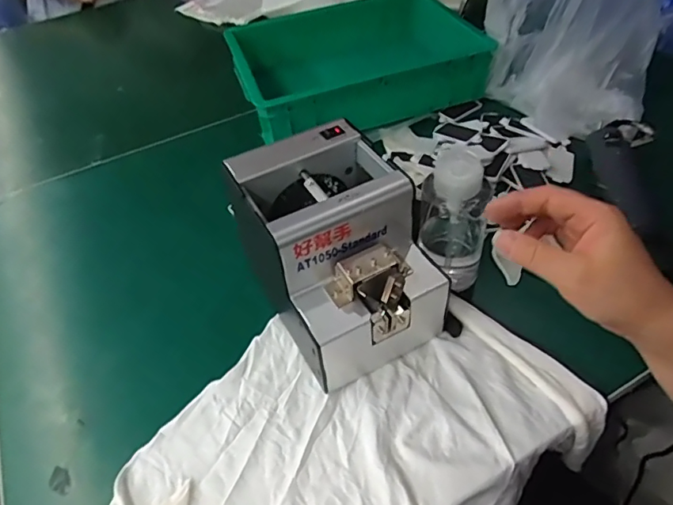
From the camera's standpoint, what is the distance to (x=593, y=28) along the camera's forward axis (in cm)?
59.9

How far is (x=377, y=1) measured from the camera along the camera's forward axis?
81.8 cm

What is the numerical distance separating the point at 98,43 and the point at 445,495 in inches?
46.12

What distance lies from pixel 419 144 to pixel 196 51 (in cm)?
57.5

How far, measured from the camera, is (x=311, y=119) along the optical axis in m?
0.658

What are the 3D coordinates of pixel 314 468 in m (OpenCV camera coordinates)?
(-0.017, 0.171, 0.402)

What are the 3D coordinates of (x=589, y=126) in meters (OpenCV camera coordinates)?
(0.324, -0.162, 0.648)

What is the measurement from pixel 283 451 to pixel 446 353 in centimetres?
16.5

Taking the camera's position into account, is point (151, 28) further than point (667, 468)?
Yes

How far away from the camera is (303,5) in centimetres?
90.1

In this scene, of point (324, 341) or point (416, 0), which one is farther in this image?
point (416, 0)

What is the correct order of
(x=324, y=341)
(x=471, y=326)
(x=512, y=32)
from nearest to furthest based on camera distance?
(x=324, y=341) → (x=471, y=326) → (x=512, y=32)

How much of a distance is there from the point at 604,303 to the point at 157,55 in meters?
1.067

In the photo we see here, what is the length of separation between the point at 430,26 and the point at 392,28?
2.83 inches

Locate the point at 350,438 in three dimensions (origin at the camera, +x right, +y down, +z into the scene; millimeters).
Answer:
(11, 152, 416)

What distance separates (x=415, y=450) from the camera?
0.402 metres

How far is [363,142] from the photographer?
0.456 meters

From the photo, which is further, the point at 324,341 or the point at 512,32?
the point at 512,32

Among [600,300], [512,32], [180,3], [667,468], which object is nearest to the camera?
[600,300]

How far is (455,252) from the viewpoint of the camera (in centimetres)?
49.3

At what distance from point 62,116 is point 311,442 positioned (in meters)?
1.122

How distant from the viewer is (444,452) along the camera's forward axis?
1.317 ft

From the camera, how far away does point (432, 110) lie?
0.722m
